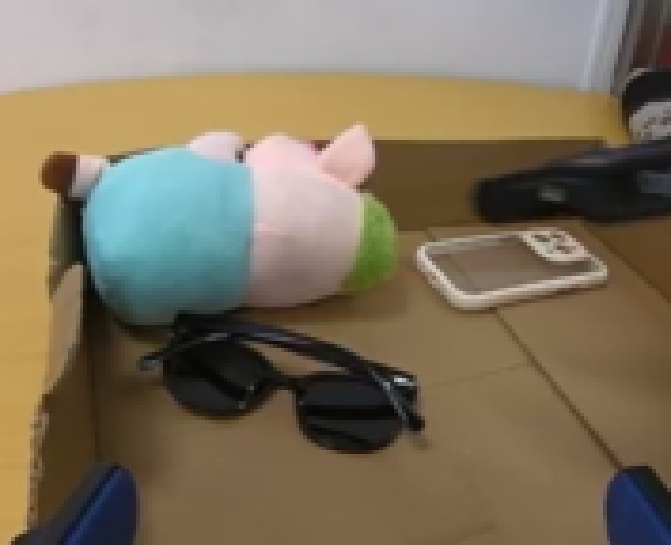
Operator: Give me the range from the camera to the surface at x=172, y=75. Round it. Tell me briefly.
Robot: Around 85cm.
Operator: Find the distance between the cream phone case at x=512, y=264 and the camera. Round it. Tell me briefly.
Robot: Somewhere near 45cm.
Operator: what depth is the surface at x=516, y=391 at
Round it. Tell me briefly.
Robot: Around 33cm.
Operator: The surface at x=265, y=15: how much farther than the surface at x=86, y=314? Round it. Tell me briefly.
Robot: Around 51cm deeper.
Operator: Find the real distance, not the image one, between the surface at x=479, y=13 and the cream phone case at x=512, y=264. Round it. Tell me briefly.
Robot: Close to 67cm.
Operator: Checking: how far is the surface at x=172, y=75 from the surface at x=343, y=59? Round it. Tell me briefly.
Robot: Looks like 27cm.
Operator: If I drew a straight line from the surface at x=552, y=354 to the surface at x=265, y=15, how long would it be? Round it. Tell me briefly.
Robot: ~70cm
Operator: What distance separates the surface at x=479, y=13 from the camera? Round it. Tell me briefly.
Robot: Close to 94cm.
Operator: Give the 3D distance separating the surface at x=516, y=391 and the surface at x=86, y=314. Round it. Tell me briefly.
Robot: roughly 26cm
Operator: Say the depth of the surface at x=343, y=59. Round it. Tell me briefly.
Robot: Maybe 92cm.
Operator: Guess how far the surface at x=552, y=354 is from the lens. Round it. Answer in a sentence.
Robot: I'd say 37cm.
